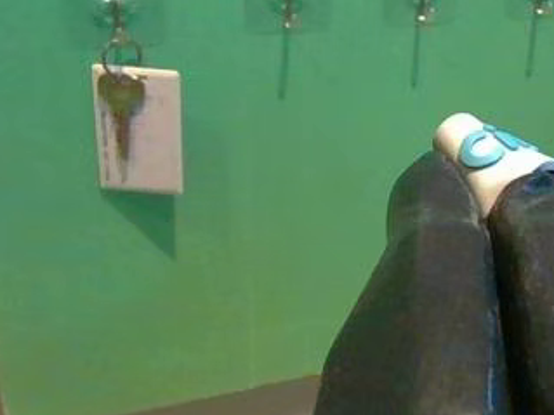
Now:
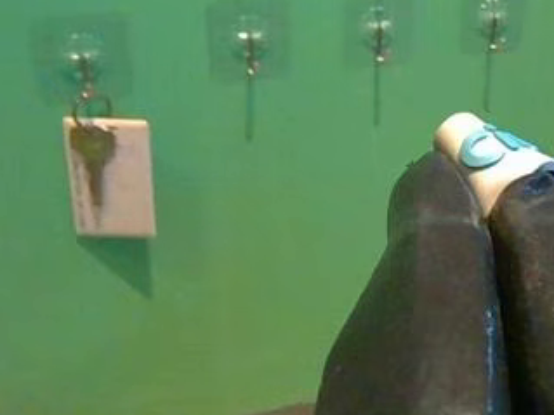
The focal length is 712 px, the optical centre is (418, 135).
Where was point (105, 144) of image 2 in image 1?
[133, 94]
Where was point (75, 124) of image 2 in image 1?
[104, 71]
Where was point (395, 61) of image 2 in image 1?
[437, 21]
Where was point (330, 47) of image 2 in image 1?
[371, 3]
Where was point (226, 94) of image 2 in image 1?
[261, 48]
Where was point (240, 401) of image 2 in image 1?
[262, 368]
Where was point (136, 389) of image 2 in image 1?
[156, 350]
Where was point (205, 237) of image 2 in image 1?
[233, 196]
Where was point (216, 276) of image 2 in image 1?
[242, 238]
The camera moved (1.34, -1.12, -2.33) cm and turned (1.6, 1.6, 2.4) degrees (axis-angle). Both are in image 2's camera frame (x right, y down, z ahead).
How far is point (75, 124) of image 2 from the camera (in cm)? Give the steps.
Match in image 1: (104, 71)
Lens distortion: small
Corrected for the turn = (104, 71) rotated by (-1.6, -1.6, -2.4) degrees = (79, 104)
Disparity in y = 104 − 124 = -20 px
Pixels from centre = 104 − 135 = -31 px
Depth = (focal length × move down − pixels from centre × move ahead) ÷ disparity = (712 × (-1.12) − (-31) × (-2.33)) ÷ (-20) = (-797.44 − 72.23) ÷ (-20) = -869.67 ÷ (-20) = 43.5 cm
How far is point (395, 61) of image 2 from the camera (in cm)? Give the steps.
Match in image 1: (437, 21)
Lens distortion: small
Corrected for the turn = (437, 21) rotated by (-1.6, -1.6, -2.4) degrees = (413, 41)
Disparity in y = 41 − 61 = -20 px
Pixels from centre = 41 − 135 = -94 px
Depth = (focal length × move down − pixels from centre × move ahead) ÷ disparity = (712 × (-1.12) − (-94) × (-2.33)) ÷ (-20) = (-797.44 − 219.02) ÷ (-20) = -1016.46 ÷ (-20) = 50.8 cm
